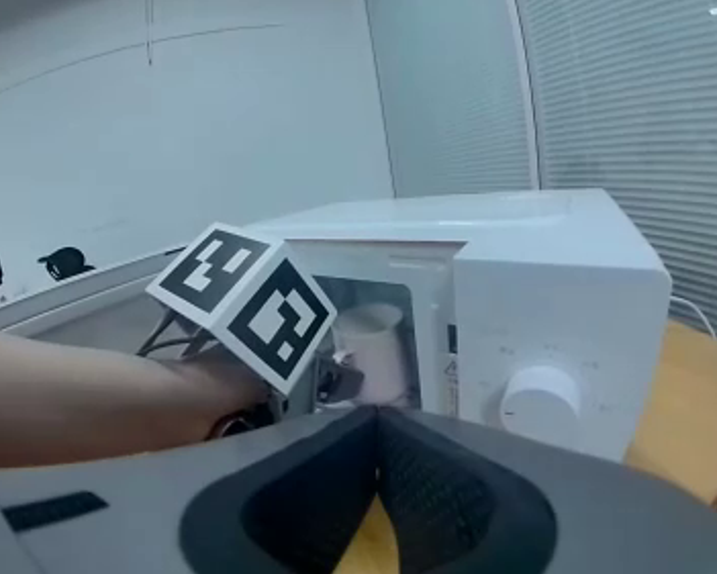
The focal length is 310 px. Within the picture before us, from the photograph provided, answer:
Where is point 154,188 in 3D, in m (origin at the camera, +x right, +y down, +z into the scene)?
(-1.198, -0.540, 1.581)

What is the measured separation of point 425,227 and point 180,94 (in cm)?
201.1

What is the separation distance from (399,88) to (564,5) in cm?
102.8

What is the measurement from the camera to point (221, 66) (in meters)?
1.515

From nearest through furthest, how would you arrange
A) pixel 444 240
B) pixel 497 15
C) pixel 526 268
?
pixel 526 268
pixel 444 240
pixel 497 15

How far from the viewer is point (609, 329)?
0.106 metres

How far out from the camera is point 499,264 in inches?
5.08

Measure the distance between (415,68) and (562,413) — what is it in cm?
160.1

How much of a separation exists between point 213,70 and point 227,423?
206.1 cm

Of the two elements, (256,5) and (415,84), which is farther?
(256,5)

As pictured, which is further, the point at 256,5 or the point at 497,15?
the point at 256,5

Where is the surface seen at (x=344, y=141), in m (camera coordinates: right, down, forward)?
(-0.100, -0.900, 1.792)

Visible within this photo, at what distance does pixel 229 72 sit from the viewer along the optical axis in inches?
60.47

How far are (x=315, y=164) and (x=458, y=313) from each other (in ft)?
6.003

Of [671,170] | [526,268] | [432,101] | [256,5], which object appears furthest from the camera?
[256,5]

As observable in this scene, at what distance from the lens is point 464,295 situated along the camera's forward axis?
5.76 inches

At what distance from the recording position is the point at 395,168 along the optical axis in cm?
174.3

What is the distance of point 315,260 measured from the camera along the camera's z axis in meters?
0.251

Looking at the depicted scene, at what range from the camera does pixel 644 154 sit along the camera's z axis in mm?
515

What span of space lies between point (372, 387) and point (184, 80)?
204.1cm

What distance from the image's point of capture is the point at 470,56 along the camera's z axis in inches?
36.34

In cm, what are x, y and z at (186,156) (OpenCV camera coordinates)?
(-101.3, -73.4, 159.1)

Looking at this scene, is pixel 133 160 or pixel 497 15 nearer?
pixel 497 15
